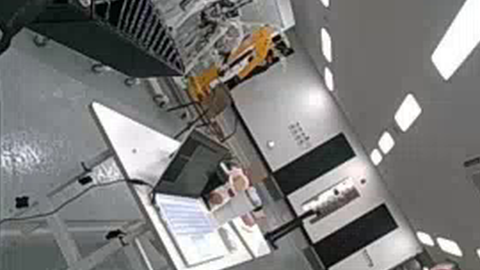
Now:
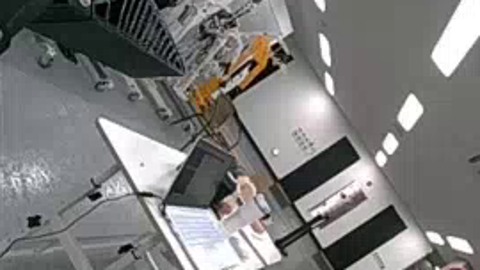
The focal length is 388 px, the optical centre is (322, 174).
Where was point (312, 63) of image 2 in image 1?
[312, 56]
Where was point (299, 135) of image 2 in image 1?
[296, 130]
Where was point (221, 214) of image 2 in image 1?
[211, 204]
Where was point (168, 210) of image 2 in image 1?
[157, 198]
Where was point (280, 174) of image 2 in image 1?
[274, 167]
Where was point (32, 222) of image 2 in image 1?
[20, 203]
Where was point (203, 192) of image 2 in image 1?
[194, 182]
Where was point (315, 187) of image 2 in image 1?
[309, 181]
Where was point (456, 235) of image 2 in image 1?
[445, 237]
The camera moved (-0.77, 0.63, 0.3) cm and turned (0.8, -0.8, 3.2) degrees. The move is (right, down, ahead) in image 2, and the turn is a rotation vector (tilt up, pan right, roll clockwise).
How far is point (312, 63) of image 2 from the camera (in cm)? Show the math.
Match in image 1: (312, 56)
Lens distortion: small
With the camera's turn undone = (312, 56) rotated by (-0.8, 0.8, -3.2) degrees = (311, 63)
Parallax in x = 311 - 312 = -1 px, too small to triangulate
Depth by eye ≈ 926.5 cm
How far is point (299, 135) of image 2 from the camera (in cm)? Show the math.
Match in image 1: (296, 130)
Lens distortion: small
With the camera's turn undone = (296, 130) rotated by (-0.8, 0.8, -3.2) degrees = (299, 137)
Parallax in y = 137 - 135 = 2 px, too small to triangulate
Depth by eye ≈ 928.1 cm
